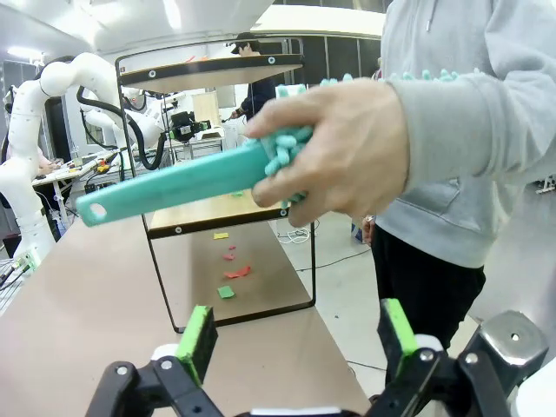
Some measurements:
Compute the norm of the vector from point (x=255, y=176) to the duster at (x=175, y=186). Answer in centimetres.
5.7
Compute the norm of the vector from point (x=506, y=241) to point (x=114, y=405). Answer in centimetres.
272.3
Compute the norm of the vector from point (x=55, y=229) to point (x=25, y=76). Answer in centimetres.
369.3
Compute the norm of the vector from point (x=36, y=297) to point (x=103, y=204). Answer in centimetres.
50.4
Which is closer to where the photo was taken from, point (x=25, y=76) or the duster at (x=175, y=186)?
duster at (x=175, y=186)
Out of point (x=114, y=405) and point (x=103, y=204), which one is the farther away?
point (x=103, y=204)
